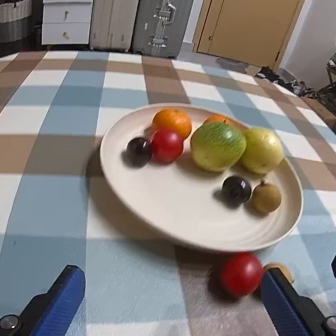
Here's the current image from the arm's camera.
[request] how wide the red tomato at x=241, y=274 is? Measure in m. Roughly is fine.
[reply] 0.03 m
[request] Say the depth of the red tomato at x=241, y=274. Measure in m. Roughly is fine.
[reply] 0.16 m
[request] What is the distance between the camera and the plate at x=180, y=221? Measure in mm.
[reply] 203 mm
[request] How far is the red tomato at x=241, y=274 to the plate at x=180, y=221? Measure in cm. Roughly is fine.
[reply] 7 cm
